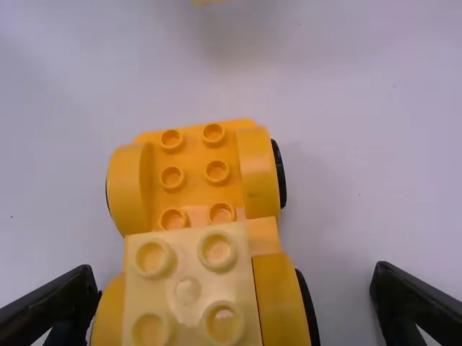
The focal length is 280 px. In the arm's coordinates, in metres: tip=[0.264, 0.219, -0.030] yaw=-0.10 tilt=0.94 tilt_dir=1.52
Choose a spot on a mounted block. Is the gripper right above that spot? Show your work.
Mounted block: pixel (187, 289)
Spot straight below the gripper: (233, 280)
Offset right in the picture ≈ -0.008 m
Offset up in the picture ≈ -0.006 m
Picture right, in the arm's axes = (cos(yaw), sin(yaw)) = (cos(-0.10), sin(-0.10)) = (0.995, -0.100)
Picture up, in the arm's axes = (-sin(yaw), cos(yaw)) = (0.100, 0.995)
Move = offset right × picture right + offset up × picture up = -0.008 × (0.995, -0.100) + (-0.006) × (0.100, 0.995) = (-0.009, -0.005) m
Target = tip + move = (0.264, 0.219) + (-0.009, -0.005) = (0.255, 0.214) m
Distance to move = √((-0.009)² + (-0.005)²) = 0.010 m
Lined up (within 0.02 m)? 0.010 < 0.02, so yes
